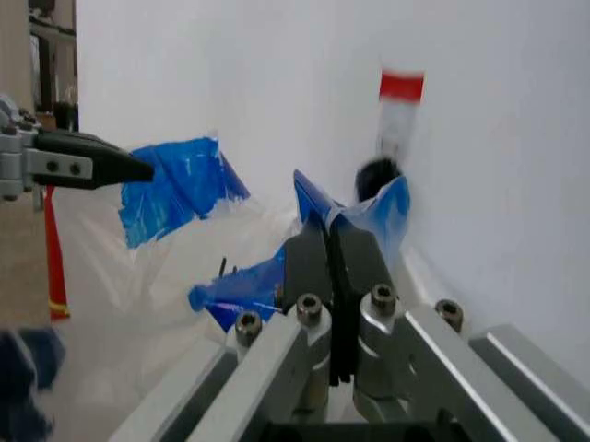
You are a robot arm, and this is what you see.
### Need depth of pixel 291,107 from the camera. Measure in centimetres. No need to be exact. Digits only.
45

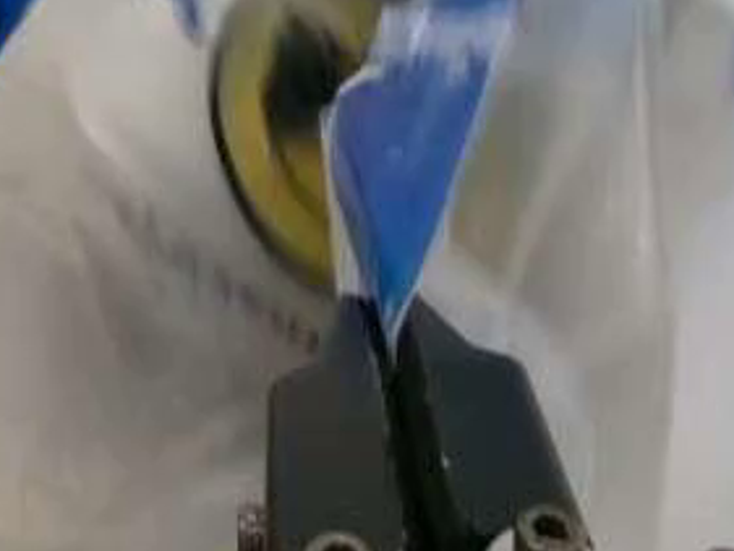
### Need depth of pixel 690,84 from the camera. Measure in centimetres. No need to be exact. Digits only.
33

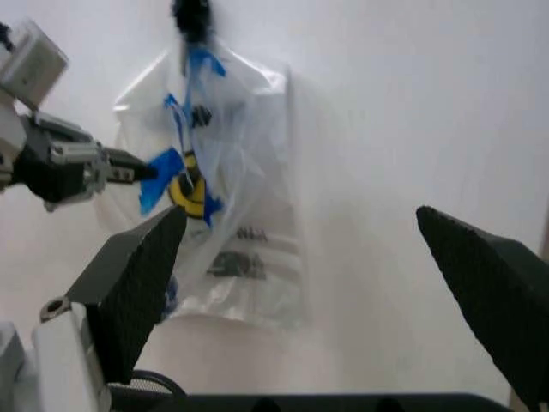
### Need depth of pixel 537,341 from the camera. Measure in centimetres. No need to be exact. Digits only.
7

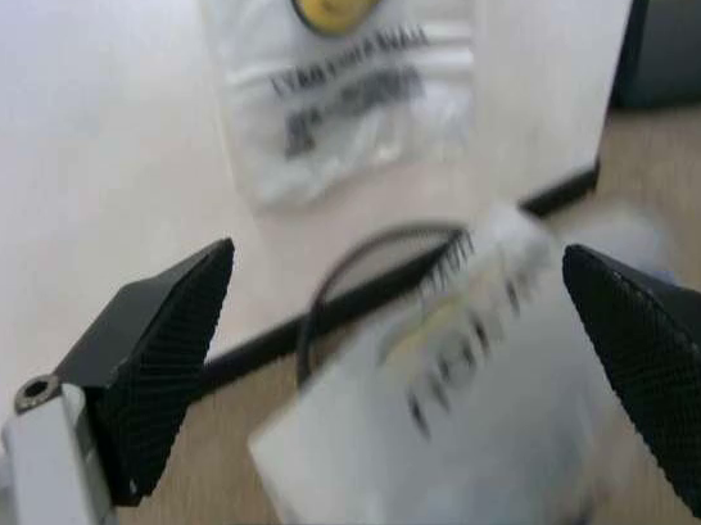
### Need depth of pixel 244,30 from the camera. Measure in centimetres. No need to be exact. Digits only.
43

